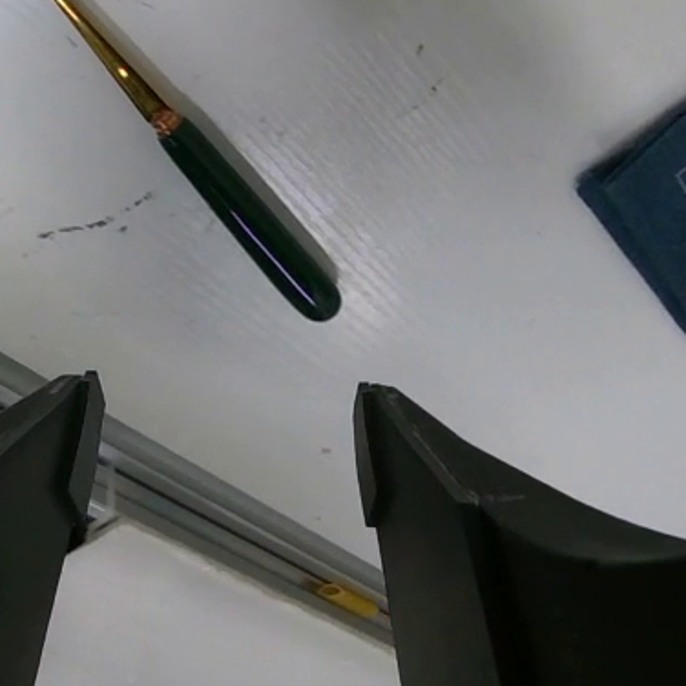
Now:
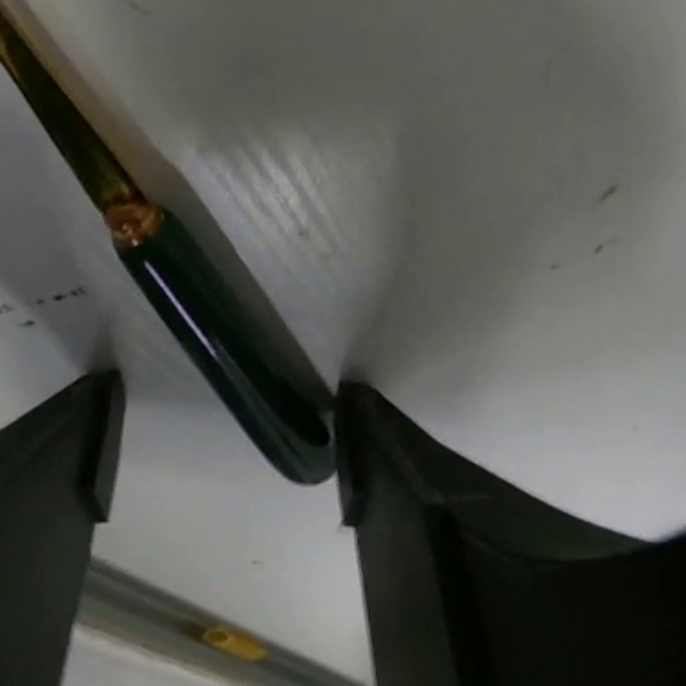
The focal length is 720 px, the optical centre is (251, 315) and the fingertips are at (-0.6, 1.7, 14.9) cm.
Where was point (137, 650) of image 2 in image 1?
[271, 593]
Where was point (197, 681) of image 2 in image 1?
[329, 632]
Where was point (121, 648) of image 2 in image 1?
[252, 594]
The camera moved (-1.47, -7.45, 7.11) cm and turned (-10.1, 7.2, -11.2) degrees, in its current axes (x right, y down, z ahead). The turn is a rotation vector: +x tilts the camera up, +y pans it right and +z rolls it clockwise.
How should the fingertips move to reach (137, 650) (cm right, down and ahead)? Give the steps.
In image 1: (271, 593)
Lens distortion: small
Corrected for the turn = (271, 593) rotated by (10.1, -7.2, 11.2) degrees = (142, 447)
Disparity in y = 447 - 650 = -203 px
Pixels from centre = 447 - 315 = 132 px
Depth = (focal length * move down - pixels from centre * move ahead) / disparity = (720 * (-7.45) - 132 * 7.11) / (-203) = (-5364 - 938.52) / (-203) = -6302.52 / (-203) = 31.0 cm
Right of the camera: about -5.0 cm
Down from the camera: about 14.6 cm
From the fingertips = (right, down, depth) - fingertips = (-5.0, 14.6, 31.0) - (-0.6, 1.7, 14.9) = (-4.4, 12.9, 16.1) cm
Is that point where the fingertips would close? no
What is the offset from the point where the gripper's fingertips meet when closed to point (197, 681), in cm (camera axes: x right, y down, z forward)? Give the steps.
In image 1: (329, 632)
Lens distortion: small
Corrected for the turn = (329, 632) rotated by (10.1, -7.2, 11.2) degrees = (189, 490)
Disparity in y = 490 - 681 = -191 px
Pixels from centre = 490 - 315 = 175 px
Depth = (focal length * move down - pixels from centre * move ahead) / disparity = (720 * (-7.45) - 175 * 7.11) / (-191) = (-5364 - 1244.25) / (-191) = -6608.25 / (-191) = 34.6 cm
Right of the camera: about -2.6 cm
Down from the camera: about 17.8 cm
From the fingertips = (right, down, depth) - fingertips = (-2.6, 17.8, 34.6) - (-0.6, 1.7, 14.9) = (-2.0, 16.1, 19.7) cm
Is that point where the fingertips would close? no
